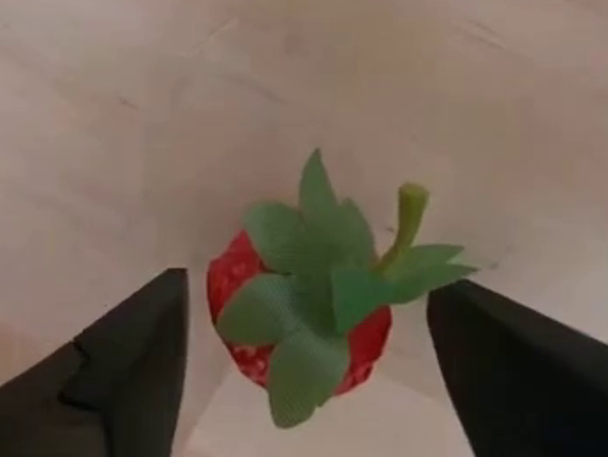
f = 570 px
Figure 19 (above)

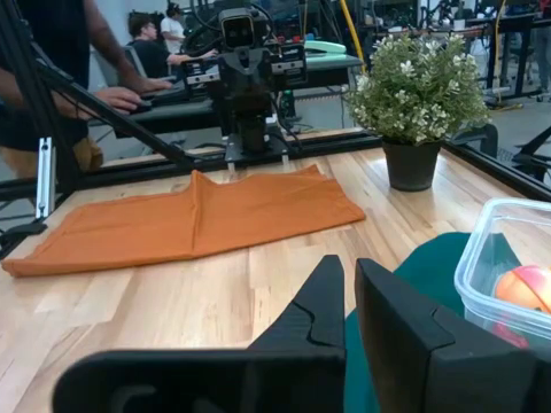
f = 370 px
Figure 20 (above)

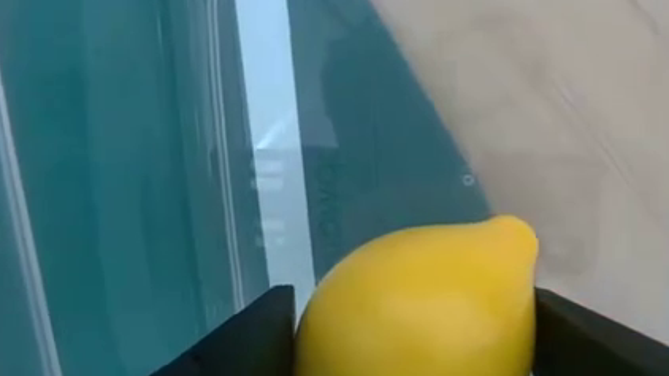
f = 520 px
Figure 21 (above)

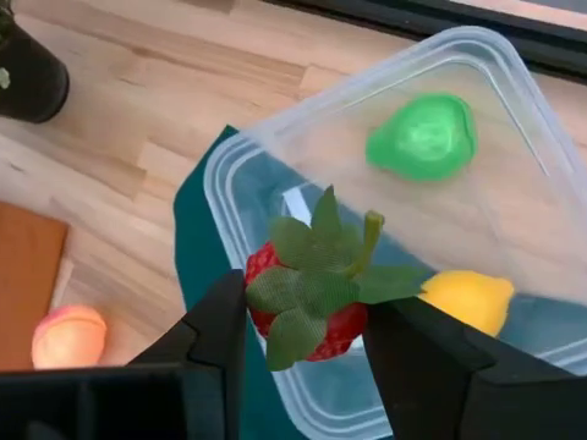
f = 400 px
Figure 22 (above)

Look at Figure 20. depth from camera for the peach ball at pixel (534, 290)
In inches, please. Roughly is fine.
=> 10
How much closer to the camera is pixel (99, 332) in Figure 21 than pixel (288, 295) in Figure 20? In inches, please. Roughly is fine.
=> 9
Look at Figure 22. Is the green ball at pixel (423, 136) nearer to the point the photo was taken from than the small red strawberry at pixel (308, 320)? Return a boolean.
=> false
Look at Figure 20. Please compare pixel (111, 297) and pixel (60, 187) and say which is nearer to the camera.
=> pixel (111, 297)
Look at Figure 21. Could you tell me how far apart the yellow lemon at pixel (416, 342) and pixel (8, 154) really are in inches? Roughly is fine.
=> 5
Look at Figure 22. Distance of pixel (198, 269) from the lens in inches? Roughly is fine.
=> 11
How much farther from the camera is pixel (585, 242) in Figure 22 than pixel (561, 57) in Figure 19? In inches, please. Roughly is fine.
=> 6
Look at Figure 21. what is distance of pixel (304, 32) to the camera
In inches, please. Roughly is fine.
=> 5
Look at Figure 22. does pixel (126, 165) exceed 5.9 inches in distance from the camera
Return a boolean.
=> true
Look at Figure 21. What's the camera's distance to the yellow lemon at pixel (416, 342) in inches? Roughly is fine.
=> 3
